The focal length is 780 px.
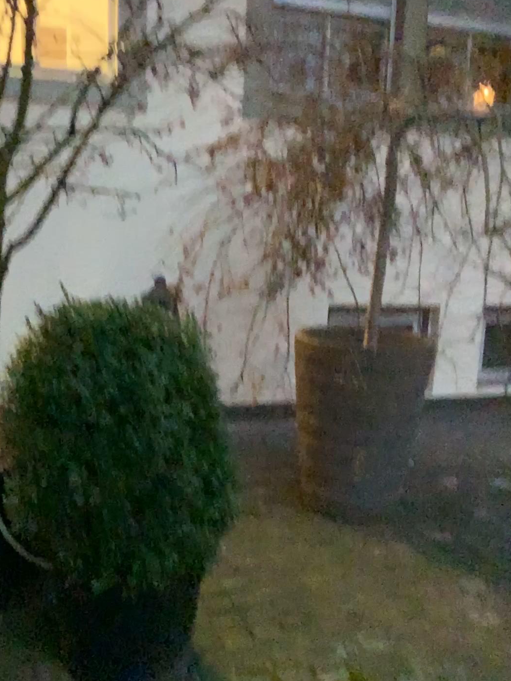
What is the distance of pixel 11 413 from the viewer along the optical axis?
74.4 inches

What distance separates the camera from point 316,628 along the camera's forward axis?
2343 mm

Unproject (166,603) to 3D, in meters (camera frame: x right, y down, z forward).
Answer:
(-0.24, 0.70, 2.02)

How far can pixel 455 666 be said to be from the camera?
2144 millimetres

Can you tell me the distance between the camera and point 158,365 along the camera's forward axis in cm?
184

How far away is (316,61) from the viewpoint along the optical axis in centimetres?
251

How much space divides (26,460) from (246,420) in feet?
7.87

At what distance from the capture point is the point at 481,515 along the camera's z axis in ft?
10.0

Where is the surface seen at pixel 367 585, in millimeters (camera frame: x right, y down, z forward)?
(375, 819, 2581)

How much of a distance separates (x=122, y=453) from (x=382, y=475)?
5.29 feet

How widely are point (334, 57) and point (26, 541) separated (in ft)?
5.66

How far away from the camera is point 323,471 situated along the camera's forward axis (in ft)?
10.4

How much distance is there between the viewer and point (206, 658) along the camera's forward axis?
6.89ft

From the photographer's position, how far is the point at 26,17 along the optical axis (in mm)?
2099

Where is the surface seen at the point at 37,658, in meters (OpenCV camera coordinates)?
(-0.59, 0.86, 2.04)

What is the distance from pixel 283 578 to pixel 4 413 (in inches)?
45.3
